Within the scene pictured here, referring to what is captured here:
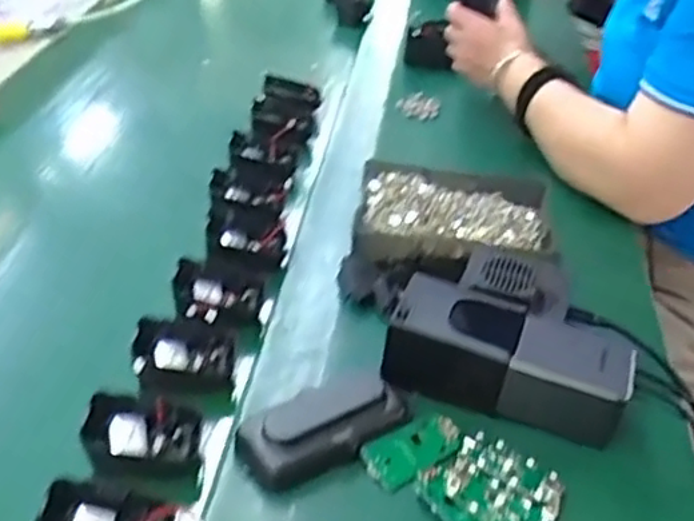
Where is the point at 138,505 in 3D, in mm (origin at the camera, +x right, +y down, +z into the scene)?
(-116, 136, 433)

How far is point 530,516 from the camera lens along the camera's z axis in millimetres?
448

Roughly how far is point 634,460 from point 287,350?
0.801 ft

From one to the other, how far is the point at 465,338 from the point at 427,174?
0.789 feet

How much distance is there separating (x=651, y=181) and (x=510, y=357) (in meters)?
0.301

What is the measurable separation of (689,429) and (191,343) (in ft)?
1.132

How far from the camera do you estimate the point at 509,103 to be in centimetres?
82.5

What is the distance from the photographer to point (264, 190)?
70.5 cm

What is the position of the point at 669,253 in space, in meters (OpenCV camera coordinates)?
(0.326, -0.007, 0.778)

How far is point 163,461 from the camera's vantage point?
469 mm

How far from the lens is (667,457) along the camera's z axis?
50.4 centimetres

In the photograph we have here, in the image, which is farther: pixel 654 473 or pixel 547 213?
pixel 547 213

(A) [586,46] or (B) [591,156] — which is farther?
(A) [586,46]

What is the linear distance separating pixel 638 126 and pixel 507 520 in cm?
39.1

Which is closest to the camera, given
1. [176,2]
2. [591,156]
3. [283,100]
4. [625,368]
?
[625,368]

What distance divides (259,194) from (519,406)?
0.307 m

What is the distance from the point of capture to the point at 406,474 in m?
0.470

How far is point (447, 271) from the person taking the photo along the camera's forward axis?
611mm

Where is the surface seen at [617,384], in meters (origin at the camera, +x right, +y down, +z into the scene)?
(0.167, 0.076, 0.474)

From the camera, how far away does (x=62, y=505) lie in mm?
417

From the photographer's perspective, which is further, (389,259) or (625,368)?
(389,259)

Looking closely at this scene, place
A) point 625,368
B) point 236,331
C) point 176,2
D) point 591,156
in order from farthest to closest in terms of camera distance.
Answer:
point 176,2 > point 591,156 > point 236,331 > point 625,368

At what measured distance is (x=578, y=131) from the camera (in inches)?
28.44
